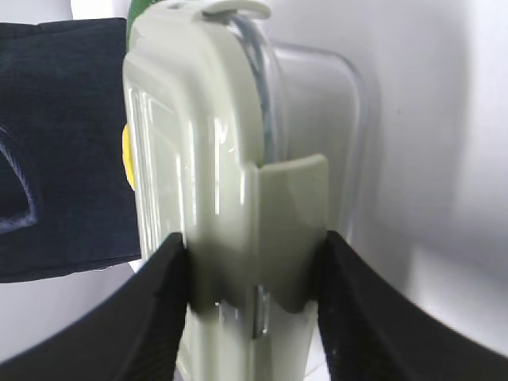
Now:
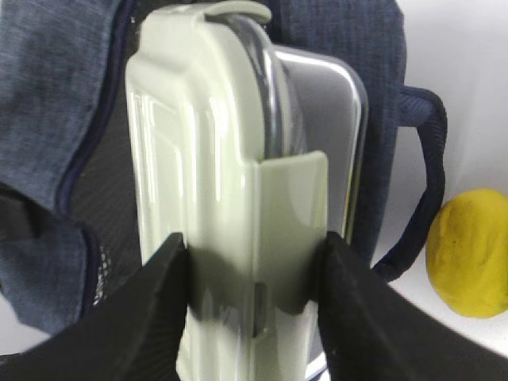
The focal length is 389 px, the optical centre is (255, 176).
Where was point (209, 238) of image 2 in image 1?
moved
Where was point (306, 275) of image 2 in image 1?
on the gripper
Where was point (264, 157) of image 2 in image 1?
moved
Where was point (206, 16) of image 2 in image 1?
moved
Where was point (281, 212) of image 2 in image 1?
moved
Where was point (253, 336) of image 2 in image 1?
moved
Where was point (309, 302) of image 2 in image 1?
moved
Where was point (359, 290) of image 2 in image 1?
on the gripper
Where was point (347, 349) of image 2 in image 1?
on the gripper
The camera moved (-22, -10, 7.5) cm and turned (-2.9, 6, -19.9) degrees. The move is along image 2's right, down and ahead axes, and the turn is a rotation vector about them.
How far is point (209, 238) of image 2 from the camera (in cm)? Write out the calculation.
Match in image 1: it moved, so can't triangulate
Depth: about 10.2 cm
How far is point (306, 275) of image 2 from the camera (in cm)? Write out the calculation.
Match in image 1: it moves with the camera, so can't triangulate
Depth: about 10.3 cm
